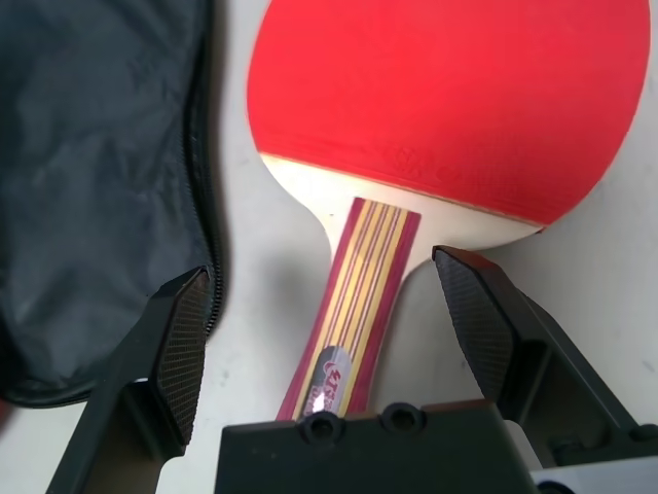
Q: What depth would a depth sensor at the camera report for the surface at (x=63, y=224)?
[1] 20 cm
[2] 11 cm
A: 1
Q: What depth would a depth sensor at the camera report for the surface at (x=123, y=422)?
[1] 3 cm
[2] 7 cm
A: 2
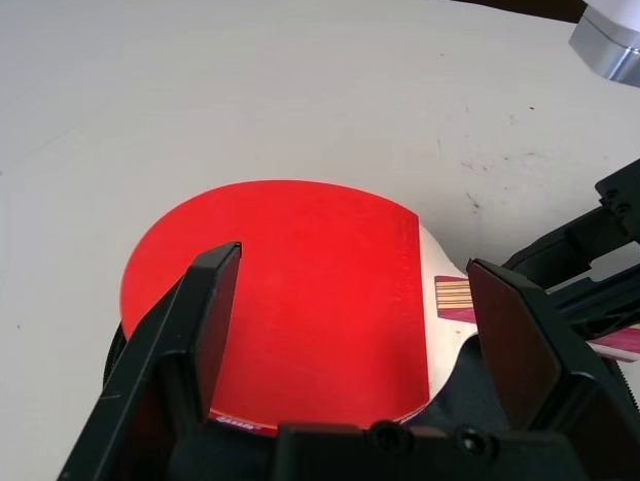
Q: What depth would a depth sensor at the camera report for the surface at (x=582, y=398)?
[1] 20 cm
[2] 12 cm
[3] 8 cm
A: 3
Q: What depth would a depth sensor at the camera report for the surface at (x=512, y=248)?
[1] 18 cm
[2] 29 cm
A: 2
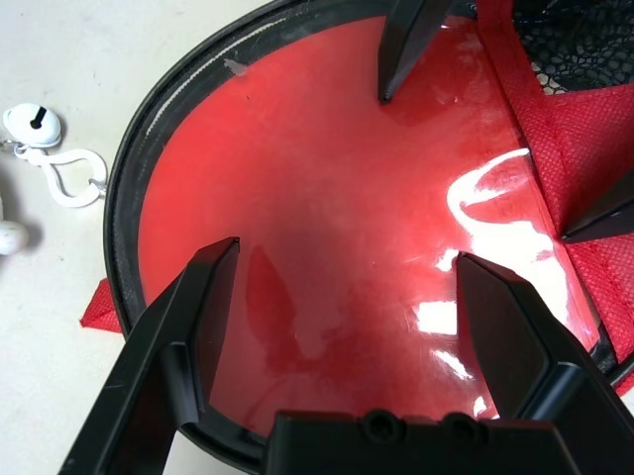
Q: What depth would a depth sensor at the camera report for the surface at (x=165, y=392)?
[1] 4 cm
[2] 8 cm
A: 2
Q: What depth would a depth sensor at the camera report for the surface at (x=72, y=279)?
[1] 76 cm
[2] 37 cm
[3] 18 cm
A: 3
